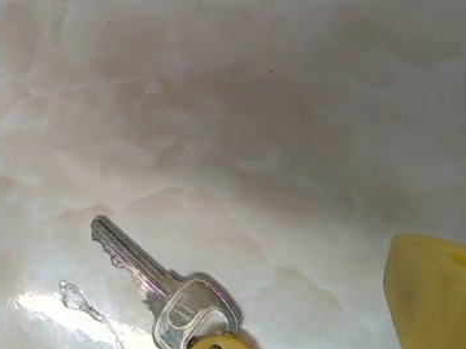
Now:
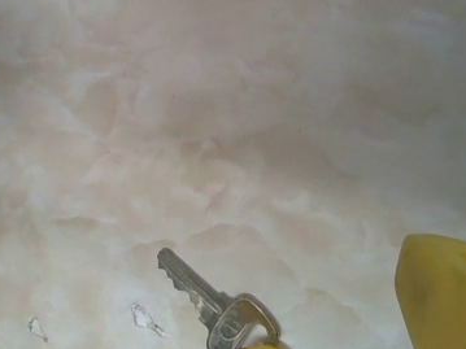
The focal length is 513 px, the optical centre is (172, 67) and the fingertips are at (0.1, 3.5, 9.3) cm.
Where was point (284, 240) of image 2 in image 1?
[250, 209]
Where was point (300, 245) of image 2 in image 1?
[269, 216]
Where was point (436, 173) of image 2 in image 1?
[447, 129]
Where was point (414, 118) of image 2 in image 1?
[422, 58]
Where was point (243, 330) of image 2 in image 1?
[197, 316]
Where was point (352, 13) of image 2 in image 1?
out of view
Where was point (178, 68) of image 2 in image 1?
out of view
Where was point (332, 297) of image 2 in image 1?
[307, 278]
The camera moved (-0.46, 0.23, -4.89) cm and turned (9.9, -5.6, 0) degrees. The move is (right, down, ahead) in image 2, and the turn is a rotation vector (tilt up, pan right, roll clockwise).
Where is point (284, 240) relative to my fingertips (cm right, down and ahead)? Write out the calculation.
Match in image 1: (250, 209)
Lens distortion: small
Corrected for the turn = (250, 209) rotated by (-9.9, 5.6, 0) degrees = (310, 315)
Parallax in y = 315 - 240 = 75 px
Pixels from centre = 315 - 67 = 248 px
Depth = (focal length · move down - pixels from centre · move ahead) / parallax = (513 · 0.23 - 248 · (-4.89)) / 75 = (117.99 - (-1212.72)) / 75 = 1330.71 / 75 = 17.7 cm
Right of the camera = (x - centre x) · depth / focal length = (284 - 172) · 17.7 / 513 = 3.9 cm
Down from the camera = (y - centre y) · depth / focal length = (240 - 67) · 17.7 / 513 = 6.0 cm
Offset = (right, down, depth) - fingertips = (3.9, 6.0, 17.7) - (0.1, 3.5, 9.3) = (3.8, 2.5, 8.4) cm
Between the fingers? no
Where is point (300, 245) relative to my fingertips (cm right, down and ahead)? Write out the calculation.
Match in image 1: (269, 216)
Lens distortion: small
Corrected for the turn = (269, 216) rotated by (-9.9, 5.6, 0) degrees = (331, 324)
Parallax in y = 324 - 245 = 79 px
Pixels from centre = 324 - 67 = 257 px
Depth = (focal length · move down - pixels from centre · move ahead) / parallax = (513 · 0.23 - 257 · (-4.89)) / 79 = (117.99 - (-1256.73)) / 79 = 1374.72 / 79 = 17.4 cm
Right of the camera = (x - centre x) · depth / focal length = (300 - 172) · 17.4 / 513 = 4.3 cm
Down from the camera = (y - centre y) · depth / focal length = (245 - 67) · 17.4 / 513 = 6.0 cm
Offset = (right, down, depth) - fingertips = (4.3, 6.0, 17.4) - (0.1, 3.5, 9.3) = (4.2, 2.5, 8.1) cm
Between the fingers? no
